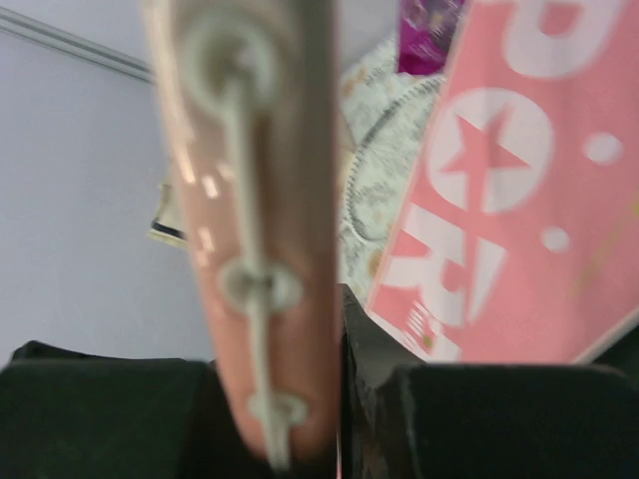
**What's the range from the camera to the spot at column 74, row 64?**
roughly 73.2 cm

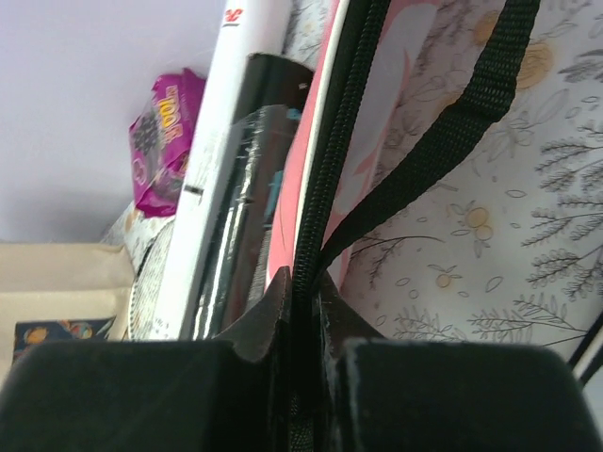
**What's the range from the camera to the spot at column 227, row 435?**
roughly 4.7 cm

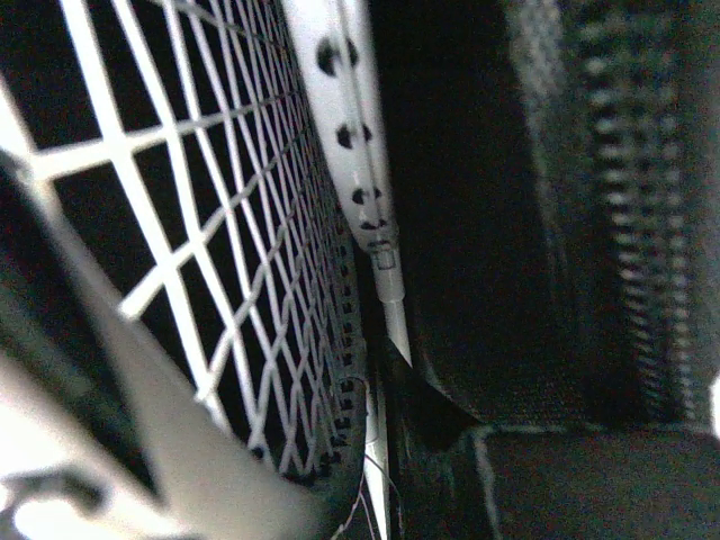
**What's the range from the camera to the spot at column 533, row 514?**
roughly 2.9 cm

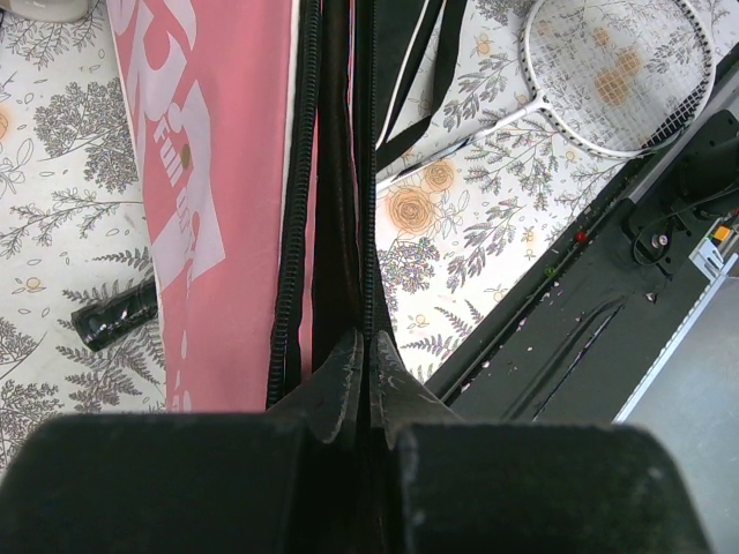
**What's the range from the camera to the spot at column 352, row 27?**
roughly 14.5 cm

